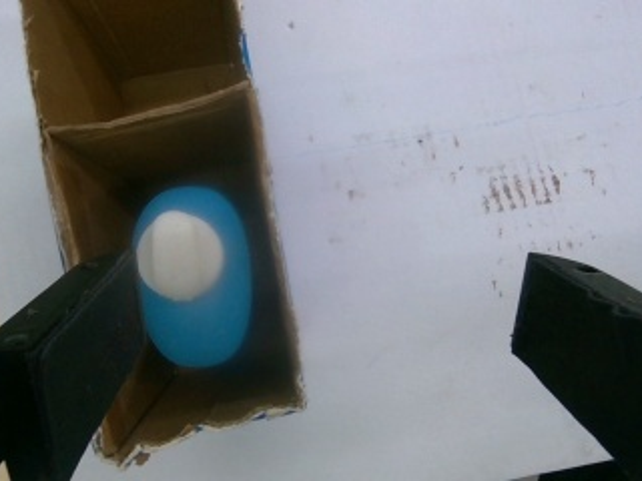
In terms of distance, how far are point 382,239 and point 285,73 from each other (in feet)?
0.54

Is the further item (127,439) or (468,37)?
(468,37)

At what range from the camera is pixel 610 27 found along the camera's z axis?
415 millimetres

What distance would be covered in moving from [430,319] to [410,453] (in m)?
0.11

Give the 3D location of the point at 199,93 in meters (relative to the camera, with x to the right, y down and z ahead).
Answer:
(-0.102, -0.124, 0.358)

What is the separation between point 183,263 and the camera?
158 millimetres

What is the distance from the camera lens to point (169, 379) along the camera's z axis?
300 millimetres

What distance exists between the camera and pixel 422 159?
38.2cm

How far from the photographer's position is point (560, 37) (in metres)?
0.41

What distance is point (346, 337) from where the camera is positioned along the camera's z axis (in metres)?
0.36

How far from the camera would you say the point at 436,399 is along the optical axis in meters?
0.37

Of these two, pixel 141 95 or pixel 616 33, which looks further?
pixel 616 33

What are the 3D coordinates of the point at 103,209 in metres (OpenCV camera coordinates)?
(-0.124, -0.018, 0.237)

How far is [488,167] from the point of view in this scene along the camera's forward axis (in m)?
0.39

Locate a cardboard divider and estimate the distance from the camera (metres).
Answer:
[159,125], 0.208 metres

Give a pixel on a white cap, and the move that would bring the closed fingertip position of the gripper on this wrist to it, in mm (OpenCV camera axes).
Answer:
[177, 257], offset (-53, -1, 43)

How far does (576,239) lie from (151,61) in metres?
0.39

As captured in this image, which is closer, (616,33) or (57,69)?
(57,69)

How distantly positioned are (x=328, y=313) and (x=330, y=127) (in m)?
0.16
